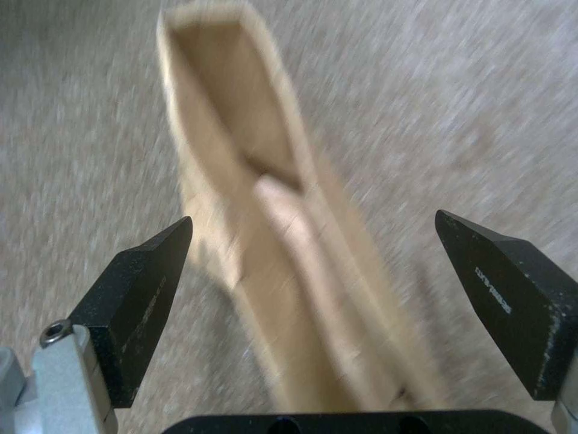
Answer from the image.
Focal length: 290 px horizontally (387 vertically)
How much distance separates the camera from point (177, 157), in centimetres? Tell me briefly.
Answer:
Point (177, 157) appears at a camera distance of 18.0 cm.
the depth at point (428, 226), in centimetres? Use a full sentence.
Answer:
Seen from the camera, point (428, 226) lies at a depth of 16.8 cm.
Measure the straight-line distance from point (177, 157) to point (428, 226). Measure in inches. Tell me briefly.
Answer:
Straight-line distance, point (177, 157) to point (428, 226): 6.0 in.
